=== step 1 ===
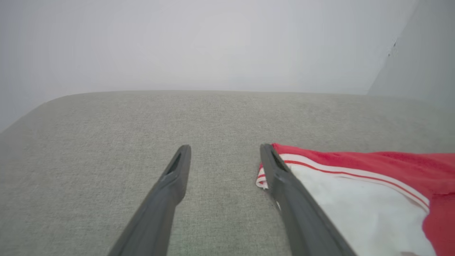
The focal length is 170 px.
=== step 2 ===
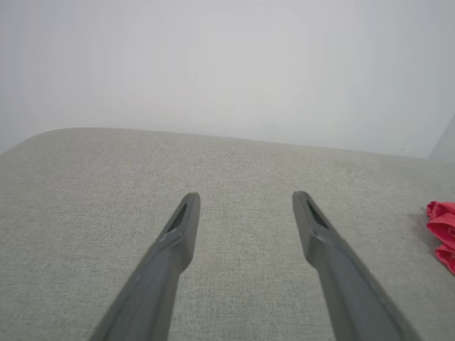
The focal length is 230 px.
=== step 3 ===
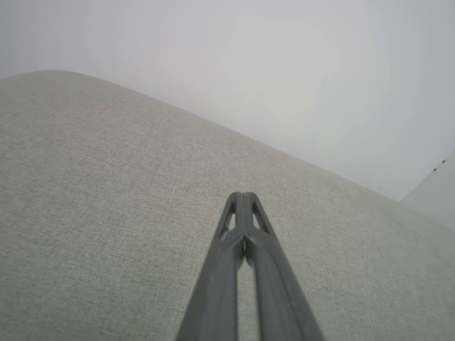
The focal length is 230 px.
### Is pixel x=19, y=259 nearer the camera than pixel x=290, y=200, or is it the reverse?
Pixel x=19, y=259.

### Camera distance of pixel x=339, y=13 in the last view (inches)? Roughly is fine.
Around 19 in.

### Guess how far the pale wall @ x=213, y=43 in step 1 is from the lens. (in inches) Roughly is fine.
Around 20 in.

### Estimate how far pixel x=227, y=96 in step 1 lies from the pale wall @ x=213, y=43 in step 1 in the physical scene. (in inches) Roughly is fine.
Around 8 in.

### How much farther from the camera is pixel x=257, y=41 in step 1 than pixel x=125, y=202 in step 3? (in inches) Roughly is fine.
11 in.

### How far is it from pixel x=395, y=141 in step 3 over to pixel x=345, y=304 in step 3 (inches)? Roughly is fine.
Around 24 in.

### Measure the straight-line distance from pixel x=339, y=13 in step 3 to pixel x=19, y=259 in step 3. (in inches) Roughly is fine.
Around 26 in.

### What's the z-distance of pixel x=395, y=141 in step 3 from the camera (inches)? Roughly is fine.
Around 26 in.

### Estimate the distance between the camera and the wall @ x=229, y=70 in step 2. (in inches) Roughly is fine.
Around 22 in.

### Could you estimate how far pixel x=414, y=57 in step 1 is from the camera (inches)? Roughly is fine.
Around 25 in.

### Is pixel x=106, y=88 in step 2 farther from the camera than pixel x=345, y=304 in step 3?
Yes.

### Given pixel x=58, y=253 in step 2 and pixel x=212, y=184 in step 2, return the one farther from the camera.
Pixel x=212, y=184 in step 2.

